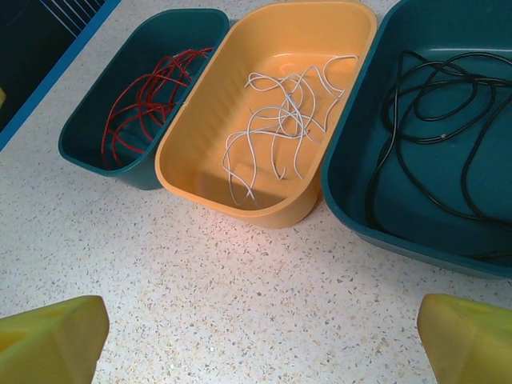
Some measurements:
Give the distance from the end effector fingertips to the orange tub near (204, 112).
Answer:
28.8 centimetres, roughly.
